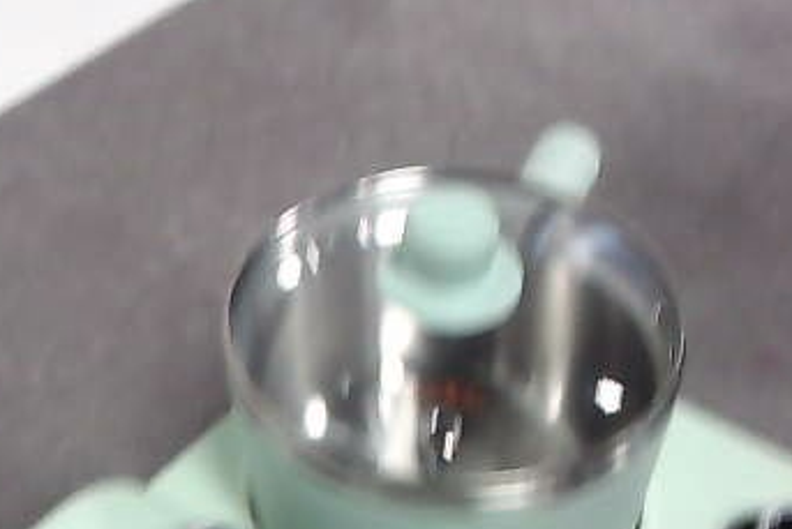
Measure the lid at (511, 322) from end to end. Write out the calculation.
True span ~ 15.5 cm
Edge pixels: (237, 397), (663, 281)
Apparent span = sqrt((663 - 237)**2 + (397 - 281)**2) = 442 px
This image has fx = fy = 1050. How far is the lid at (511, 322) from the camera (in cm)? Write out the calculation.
Distance = focal length * true span / apparent span = 1050 * 15.5 / 442 = 36.8 cm
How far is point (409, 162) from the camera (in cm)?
69.1
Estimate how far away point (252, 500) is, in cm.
41.5
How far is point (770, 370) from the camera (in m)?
0.532
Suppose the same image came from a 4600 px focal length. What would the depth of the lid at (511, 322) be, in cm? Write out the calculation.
Distance = focal length * true span / apparent span = 4600 * 15.5 / 442 = 161.3 cm
